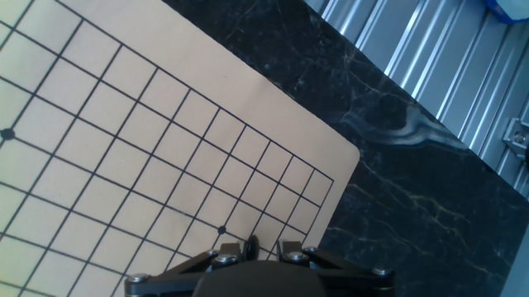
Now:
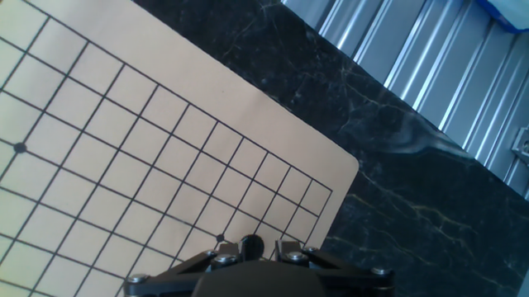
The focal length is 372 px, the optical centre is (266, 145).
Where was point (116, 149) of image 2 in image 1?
[113, 136]
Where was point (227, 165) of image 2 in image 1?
[229, 154]
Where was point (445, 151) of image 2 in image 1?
[442, 143]
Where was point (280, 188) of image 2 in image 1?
[282, 178]
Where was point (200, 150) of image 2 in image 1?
[201, 138]
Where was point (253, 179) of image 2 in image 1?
[255, 169]
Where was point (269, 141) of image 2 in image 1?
[272, 129]
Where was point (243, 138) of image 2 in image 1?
[245, 126]
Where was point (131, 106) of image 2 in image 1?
[129, 91]
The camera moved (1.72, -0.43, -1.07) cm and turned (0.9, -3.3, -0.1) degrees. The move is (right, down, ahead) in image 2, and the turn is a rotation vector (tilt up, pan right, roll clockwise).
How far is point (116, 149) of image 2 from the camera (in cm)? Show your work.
Same point in image 1: (113, 136)
Lens distortion: small
With the camera's turn undone = (113, 136) rotated by (-0.9, 3.3, 0.1) degrees = (138, 142)
Shift in x = 138 - 116 = 22 px
Pixels from centre = 138 - 266 = -128 px
Depth = (focal length * move right - pixels from centre * move ahead) / shift = (372 * 1.72 - (-128) * (-1.07)) / 22 = (639.84 - 136.96) / 22 = 502.88 / 22 = 22.9 cm
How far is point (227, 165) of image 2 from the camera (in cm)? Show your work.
Same point in image 1: (229, 154)
Lens distortion: small
With the camera's turn undone = (229, 154) rotated by (-0.9, 3.3, 0.1) degrees = (251, 160)
Shift in x = 251 - 227 = 24 px
Pixels from centre = 251 - 266 = -15 px
Depth = (focal length * move right - pixels from centre * move ahead) / shift = (372 * 1.72 - (-15) * (-1.07)) / 24 = (639.84 - 16.05) / 24 = 623.79 / 24 = 26.0 cm
